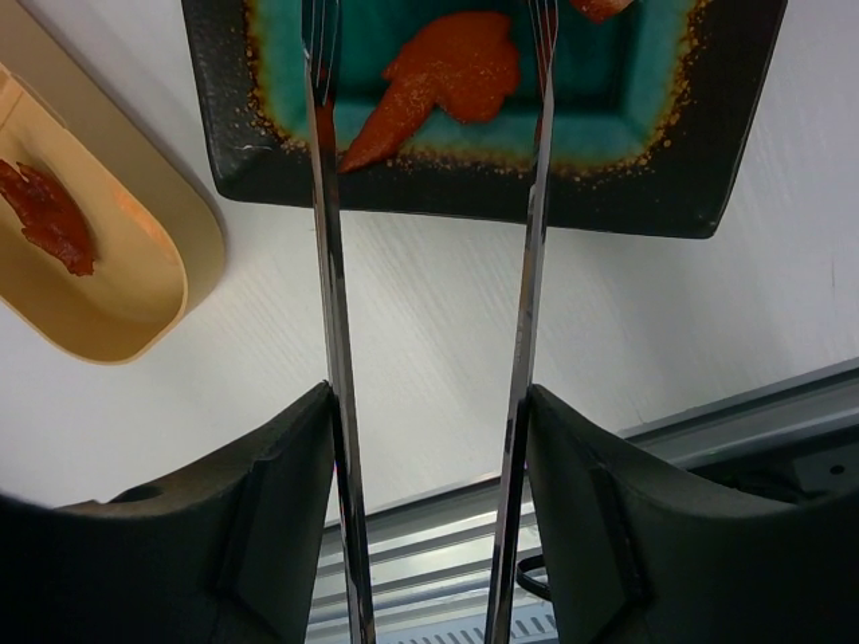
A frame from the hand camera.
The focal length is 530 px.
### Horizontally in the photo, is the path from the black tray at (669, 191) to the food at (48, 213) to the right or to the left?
left

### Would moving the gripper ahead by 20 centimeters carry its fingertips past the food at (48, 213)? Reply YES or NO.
YES

